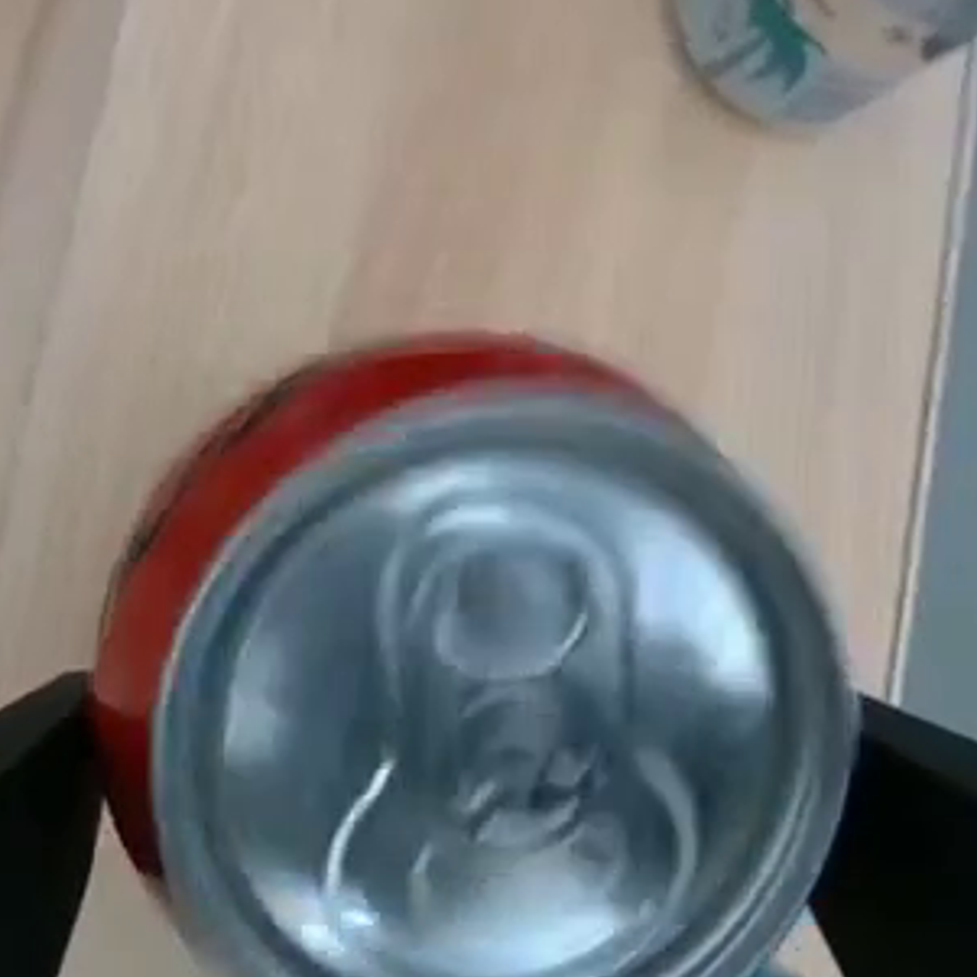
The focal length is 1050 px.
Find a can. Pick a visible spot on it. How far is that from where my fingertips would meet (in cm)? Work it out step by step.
Where the fingertips would meet: at (447, 710), depth ≈ 10.9 cm
Can: at (478, 715), depth ≈ 8.2 cm
Ahead = object depth − fingertip depth = 8.2 − 10.9 = -2.7 cm
Right of the fingertips ≈ 0.0 cm
Down from the fingertips ≈ -0.4 cm
Total distance = √(ahead² + right² + down²) = √((-2.7)² + 0.0² + (-0.4)²) = 2.7 cm
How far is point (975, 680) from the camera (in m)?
1.362
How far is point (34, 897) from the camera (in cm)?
8.7
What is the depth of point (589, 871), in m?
0.083
